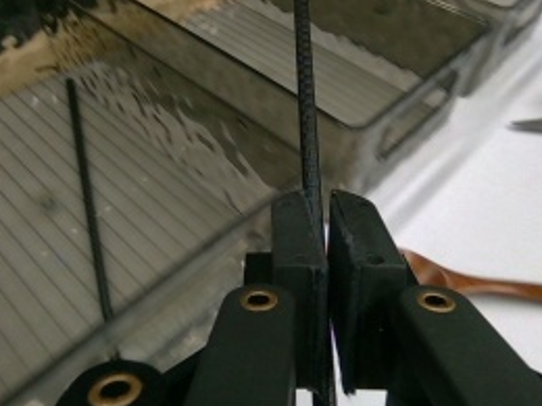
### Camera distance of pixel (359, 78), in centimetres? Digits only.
36.5

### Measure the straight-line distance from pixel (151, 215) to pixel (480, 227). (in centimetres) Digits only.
20.0

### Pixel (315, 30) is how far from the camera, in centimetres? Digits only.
39.5

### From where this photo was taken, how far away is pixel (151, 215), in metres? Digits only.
0.266

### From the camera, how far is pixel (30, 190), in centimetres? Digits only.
27.4

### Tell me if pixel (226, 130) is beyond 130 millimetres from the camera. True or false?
true

